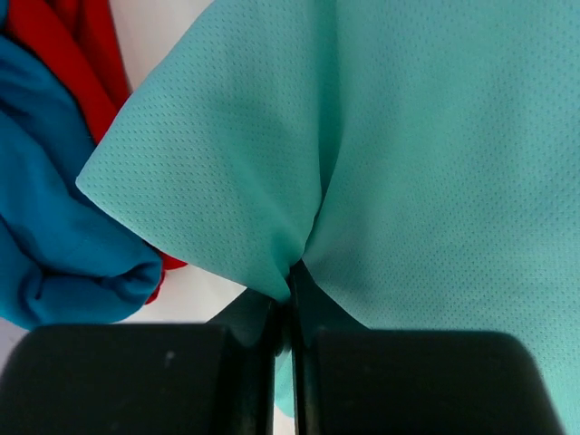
What's the range from the camera to the spot at (79, 57)?
[a] 14.5 cm
[b] 31.3 cm
[c] 21.3 cm
=> a
What distance separates the spot at (276, 68) from the camera?
[a] 4.8 cm
[b] 10.3 cm
[c] 2.2 cm
=> b
Find out if the spot at (62, 36) is farther than 6 cm from the camera
[a] Yes
[b] No
=> a
Depth reading at the spot at (402, 75)?
[a] 10.8 cm
[b] 39.0 cm
[c] 25.4 cm
[d] 16.6 cm
=> a
Now find how far the spot at (276, 68) is from the spot at (79, 57).
[a] 5.0 cm
[b] 9.5 cm
=> b
Now find how far the spot at (429, 189) is from the spot at (475, 73).
[a] 11.0 cm
[b] 3.6 cm
[c] 6.3 cm
=> b
What is the distance between the camera and the spot at (501, 173)?
[a] 10.5 cm
[b] 19.5 cm
[c] 36.3 cm
[d] 5.7 cm
=> a
